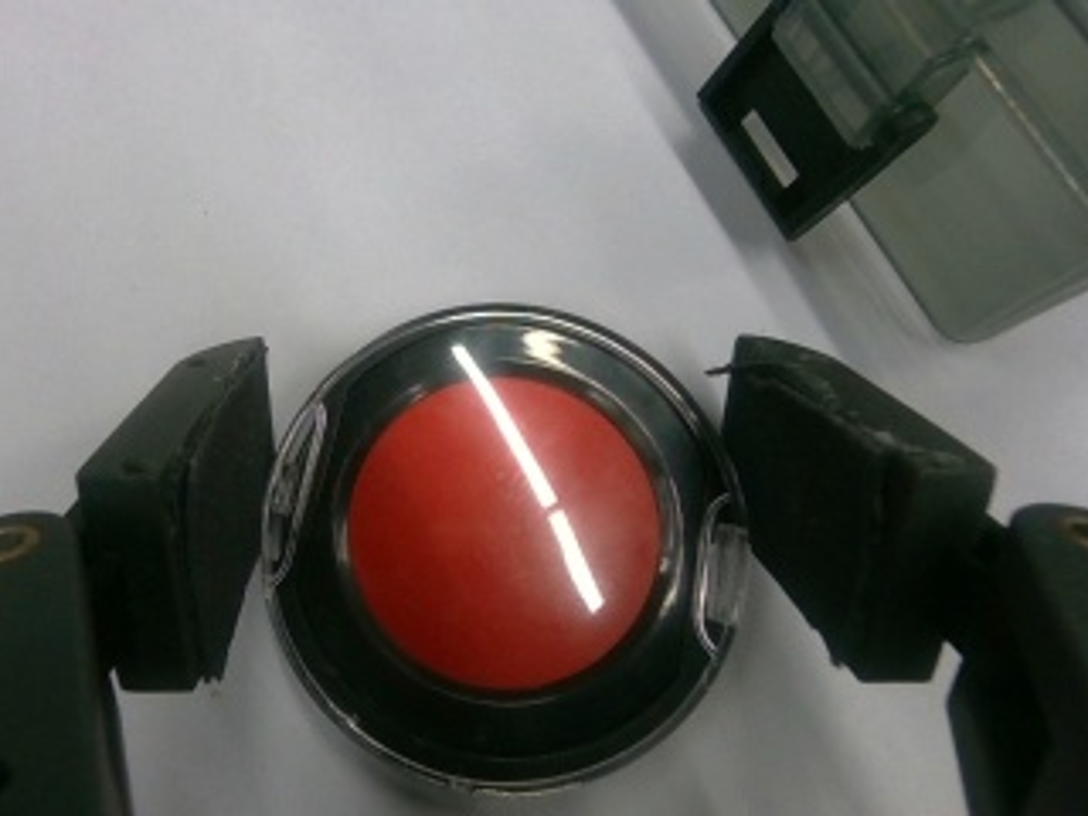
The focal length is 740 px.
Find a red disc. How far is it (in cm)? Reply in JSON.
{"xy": [501, 532], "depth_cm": 8.4}
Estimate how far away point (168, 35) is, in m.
0.125
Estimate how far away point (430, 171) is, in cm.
11.7
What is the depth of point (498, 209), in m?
0.115
